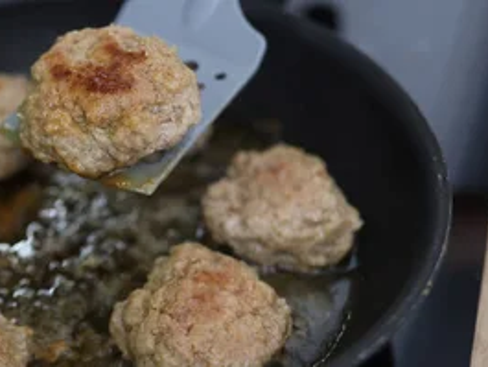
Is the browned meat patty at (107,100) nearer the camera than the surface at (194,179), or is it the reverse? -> The browned meat patty at (107,100) is in front.
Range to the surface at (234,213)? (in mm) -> I'd say 589 millimeters.
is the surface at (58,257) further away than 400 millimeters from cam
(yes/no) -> Yes.
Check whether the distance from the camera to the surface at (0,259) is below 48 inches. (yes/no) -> Yes.
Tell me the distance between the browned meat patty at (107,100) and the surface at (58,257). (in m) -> ~0.094 meters
